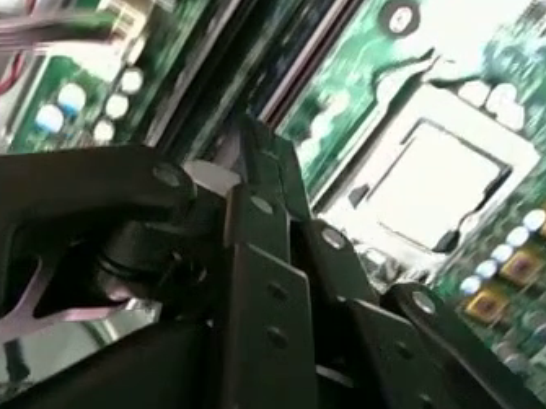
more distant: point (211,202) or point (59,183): Point (211,202).
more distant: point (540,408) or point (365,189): Point (365,189).
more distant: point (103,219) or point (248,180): Point (248,180).
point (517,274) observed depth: 0.220 meters.
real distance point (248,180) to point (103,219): 0.040 meters.
